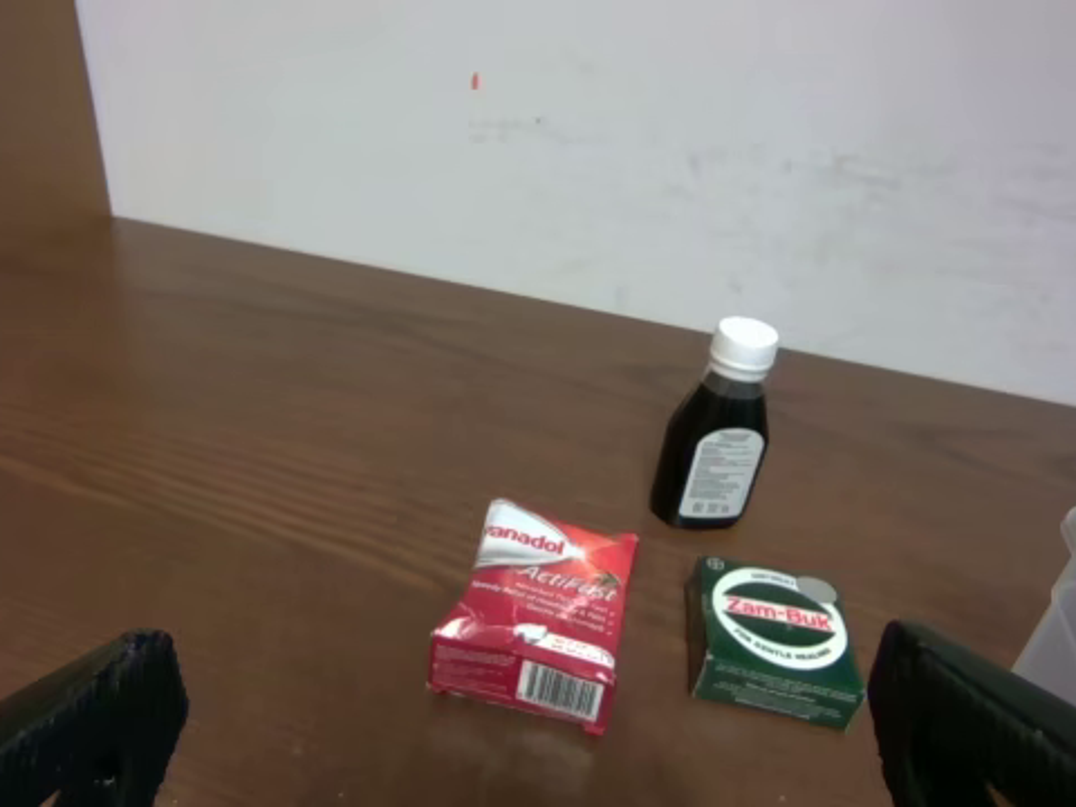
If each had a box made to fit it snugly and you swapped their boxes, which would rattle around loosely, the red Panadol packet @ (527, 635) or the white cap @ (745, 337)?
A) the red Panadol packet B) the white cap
B

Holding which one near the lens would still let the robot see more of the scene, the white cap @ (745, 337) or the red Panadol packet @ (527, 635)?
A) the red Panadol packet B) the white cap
B

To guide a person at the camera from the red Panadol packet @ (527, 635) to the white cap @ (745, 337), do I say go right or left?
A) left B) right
B

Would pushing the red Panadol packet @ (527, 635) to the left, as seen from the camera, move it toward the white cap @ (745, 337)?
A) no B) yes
A

